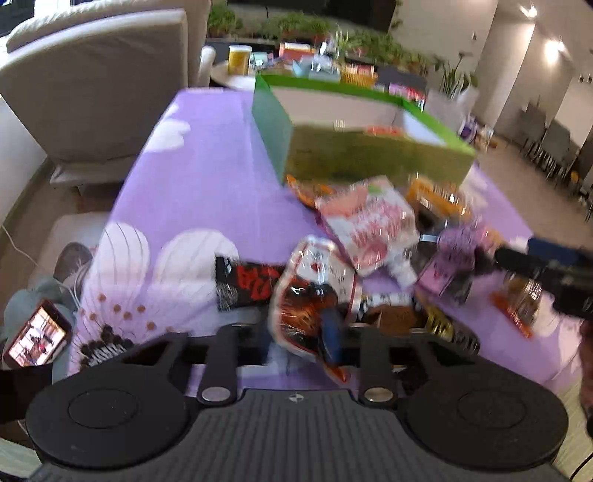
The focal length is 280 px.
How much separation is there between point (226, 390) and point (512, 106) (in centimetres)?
491.8

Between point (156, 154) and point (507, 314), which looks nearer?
point (507, 314)

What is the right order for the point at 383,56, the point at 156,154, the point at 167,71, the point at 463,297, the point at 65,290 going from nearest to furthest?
the point at 463,297, the point at 156,154, the point at 167,71, the point at 65,290, the point at 383,56

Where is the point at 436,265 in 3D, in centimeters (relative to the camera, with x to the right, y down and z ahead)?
(11.8, 1.3, 21.1)

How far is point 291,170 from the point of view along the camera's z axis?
10.28 inches

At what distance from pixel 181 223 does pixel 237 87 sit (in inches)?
29.87

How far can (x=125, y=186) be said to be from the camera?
0.758ft

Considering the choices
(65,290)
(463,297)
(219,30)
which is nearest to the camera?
(463,297)

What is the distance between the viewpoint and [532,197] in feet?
6.759

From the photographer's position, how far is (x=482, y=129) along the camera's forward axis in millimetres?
2437

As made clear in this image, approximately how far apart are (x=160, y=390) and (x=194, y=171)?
24.5 centimetres

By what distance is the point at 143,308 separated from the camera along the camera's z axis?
6.20 inches

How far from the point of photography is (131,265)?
176 mm

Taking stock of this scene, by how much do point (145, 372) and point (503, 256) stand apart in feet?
0.671

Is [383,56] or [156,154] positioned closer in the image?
[156,154]

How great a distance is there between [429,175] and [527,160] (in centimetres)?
463.8

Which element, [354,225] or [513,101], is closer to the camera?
[354,225]

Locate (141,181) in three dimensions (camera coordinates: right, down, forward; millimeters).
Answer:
(-153, -68, 239)

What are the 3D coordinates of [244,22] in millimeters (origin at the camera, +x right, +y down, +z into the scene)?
(-448, -1981, 1789)

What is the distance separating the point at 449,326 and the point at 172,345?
167 millimetres

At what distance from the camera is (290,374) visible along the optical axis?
14.9 centimetres

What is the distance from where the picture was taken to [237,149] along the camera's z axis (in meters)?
0.305

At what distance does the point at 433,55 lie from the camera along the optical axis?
7.339 feet
